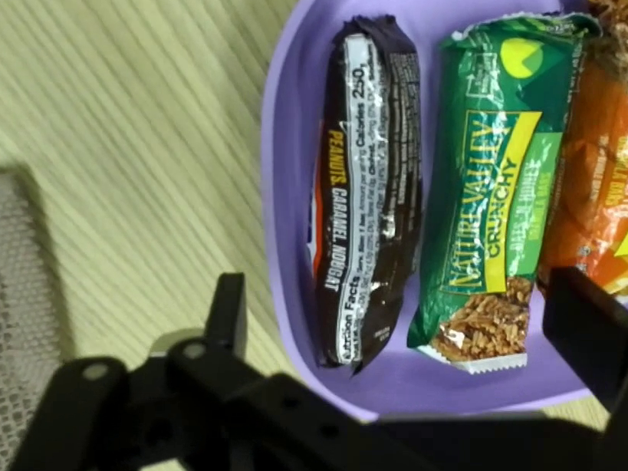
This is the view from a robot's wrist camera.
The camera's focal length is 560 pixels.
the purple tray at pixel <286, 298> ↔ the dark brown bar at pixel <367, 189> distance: 4.8 centimeters
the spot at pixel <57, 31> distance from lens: 17.1 centimeters
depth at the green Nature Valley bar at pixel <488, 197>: 19.4 centimeters
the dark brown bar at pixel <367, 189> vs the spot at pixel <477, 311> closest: The dark brown bar at pixel <367, 189>
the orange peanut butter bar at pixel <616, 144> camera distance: 19.7 centimeters
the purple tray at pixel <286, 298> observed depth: 19.7 centimeters
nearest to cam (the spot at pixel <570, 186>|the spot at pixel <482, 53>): The spot at pixel <482, 53>
